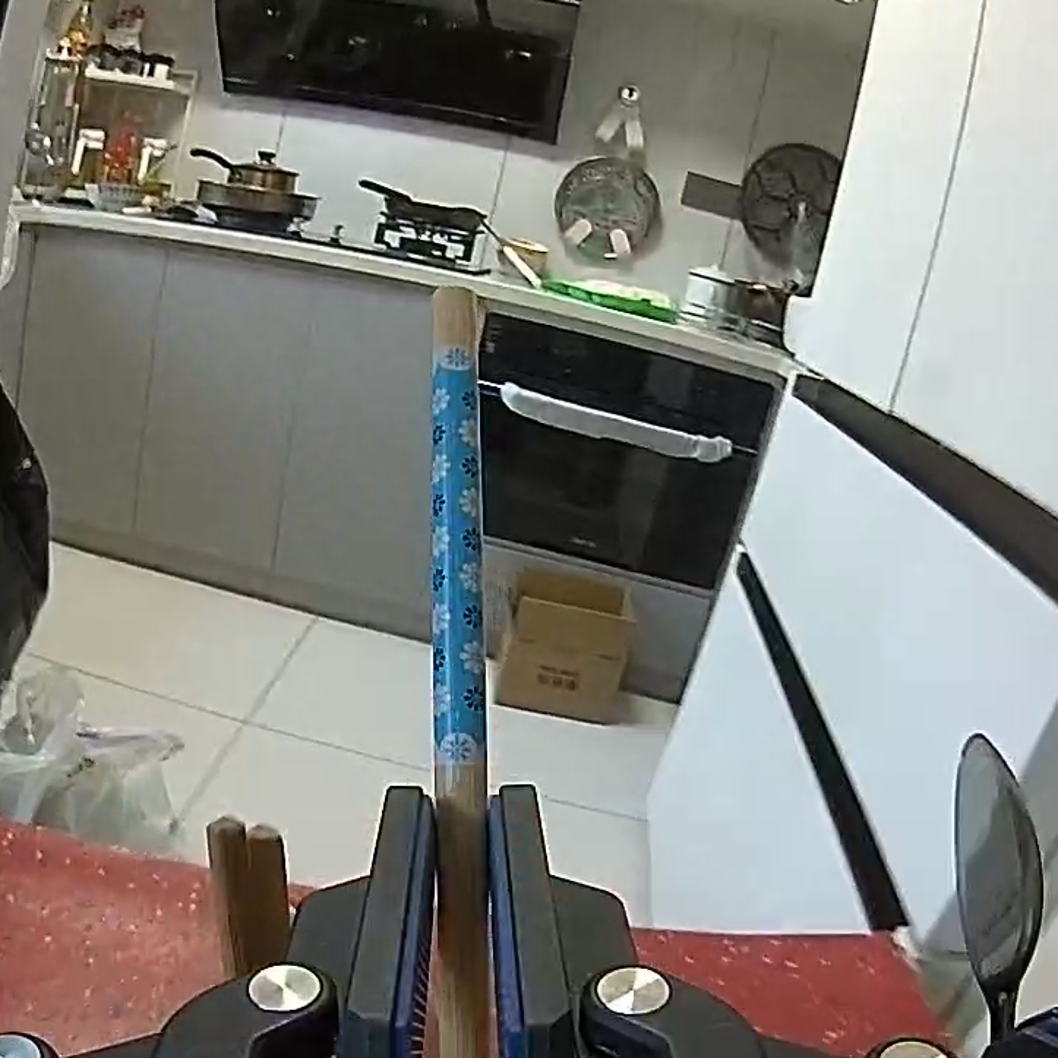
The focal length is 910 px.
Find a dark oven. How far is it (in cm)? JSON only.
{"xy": [619, 455], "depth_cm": 177.8}
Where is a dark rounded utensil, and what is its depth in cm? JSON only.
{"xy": [1003, 884], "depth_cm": 13.4}
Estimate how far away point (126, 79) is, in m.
1.93
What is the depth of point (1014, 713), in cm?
48.0
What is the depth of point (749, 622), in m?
1.17
